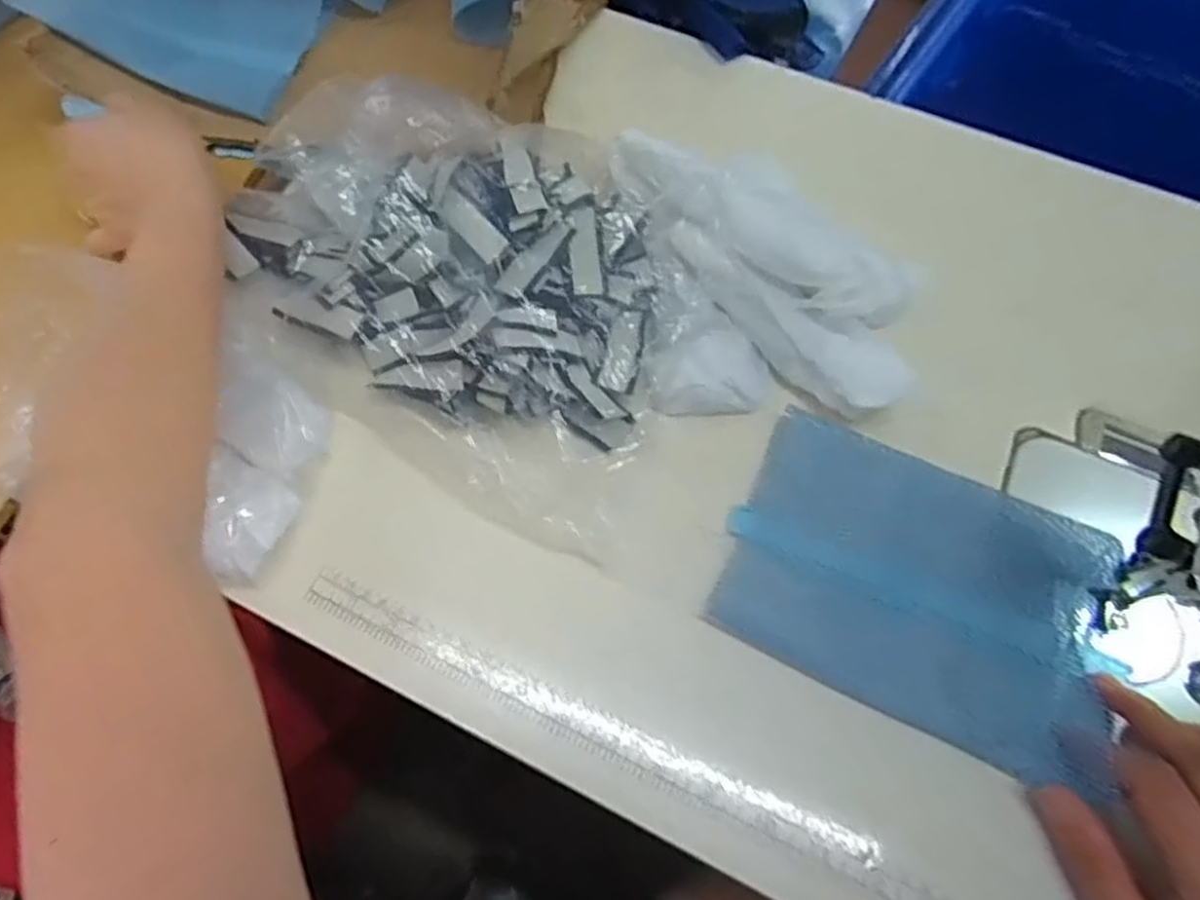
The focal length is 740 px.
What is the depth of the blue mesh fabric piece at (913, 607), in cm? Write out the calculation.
Opposite edges: (705, 609), (1114, 779)
True span ≈ 23.8 cm
Span in the image = √((1114 − 705)² + (779 − 609)²) = 443 px
Depth = focal length × true span ÷ span in the image = 740 × 23.8 ÷ 443 = 39.8 cm
